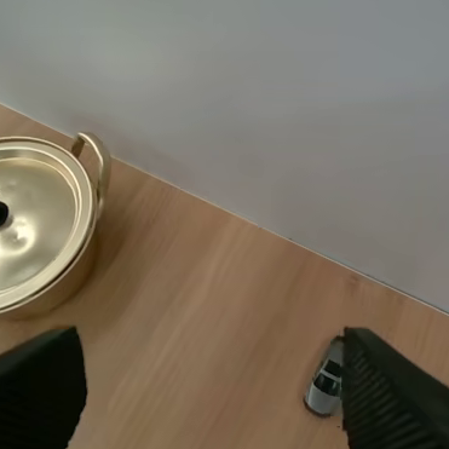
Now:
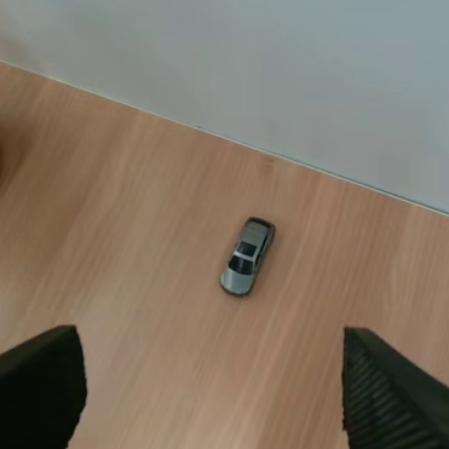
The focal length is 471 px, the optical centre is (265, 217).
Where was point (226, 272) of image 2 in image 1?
[310, 389]
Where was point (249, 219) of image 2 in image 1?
[337, 338]
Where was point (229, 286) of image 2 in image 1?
[310, 403]
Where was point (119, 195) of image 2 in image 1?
[208, 297]
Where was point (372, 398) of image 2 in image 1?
on the gripper
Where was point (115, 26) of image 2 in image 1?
[240, 149]
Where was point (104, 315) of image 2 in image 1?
[184, 418]
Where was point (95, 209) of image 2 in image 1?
[183, 308]
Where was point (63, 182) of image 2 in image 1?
[156, 277]
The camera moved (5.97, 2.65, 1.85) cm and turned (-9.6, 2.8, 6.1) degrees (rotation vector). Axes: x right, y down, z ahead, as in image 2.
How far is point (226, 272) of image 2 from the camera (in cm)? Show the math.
Same point in image 1: (310, 389)
Lens distortion: small
With the camera's turn undone = (310, 389) rotated by (9.6, -2.8, -6.1) degrees = (298, 299)
Disparity in x = 298 − 226 = 72 px
Pixels from centre = 298 − 265 = 33 px
Depth = (focal length × move right − pixels from centre × move ahead) ÷ disparity = (471 × 5.97 − 33 × 1.85) ÷ 72 = (2811.87 − 61.05) ÷ 72 = 2750.82 ÷ 72 = 38.2 cm
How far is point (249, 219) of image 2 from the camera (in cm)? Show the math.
Same point in image 1: (337, 338)
Lens distortion: small
With the camera's turn undone = (337, 338) rotated by (9.6, -2.8, -6.1) degrees = (320, 249)
Disparity in x = 320 − 249 = 71 px
Pixels from centre = 320 − 265 = 55 px
Depth = (focal length × move right − pixels from centre × move ahead) ÷ disparity = (471 × 5.97 − 55 × 1.85) ÷ 71 = (2811.87 − 101.75) ÷ 71 = 2710.12 ÷ 71 = 38.2 cm
